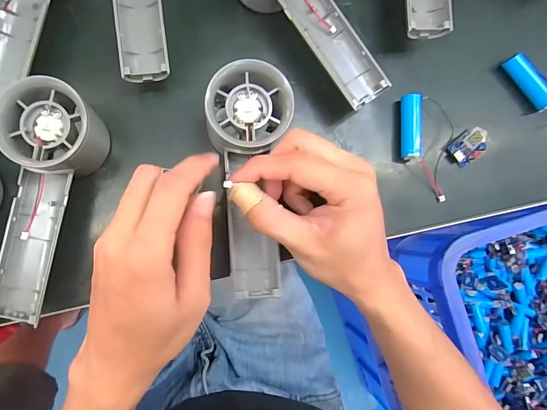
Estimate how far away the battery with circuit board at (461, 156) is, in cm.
27.5
